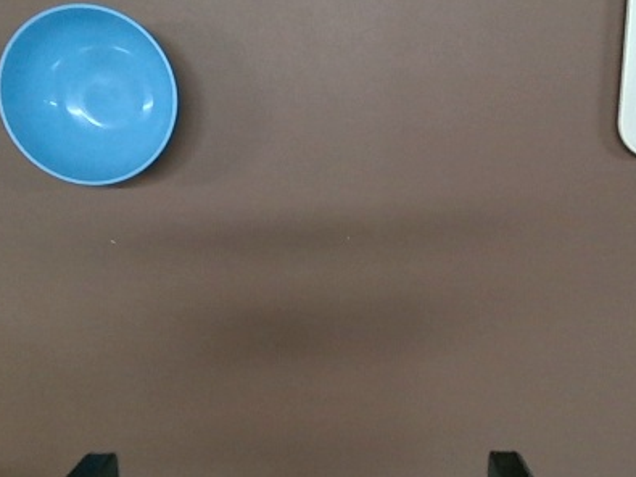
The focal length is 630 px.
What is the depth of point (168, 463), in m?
0.591
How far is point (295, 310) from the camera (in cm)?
56.5
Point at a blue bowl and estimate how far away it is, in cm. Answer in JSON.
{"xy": [87, 97], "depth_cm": 50.8}
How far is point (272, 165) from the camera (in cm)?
53.6
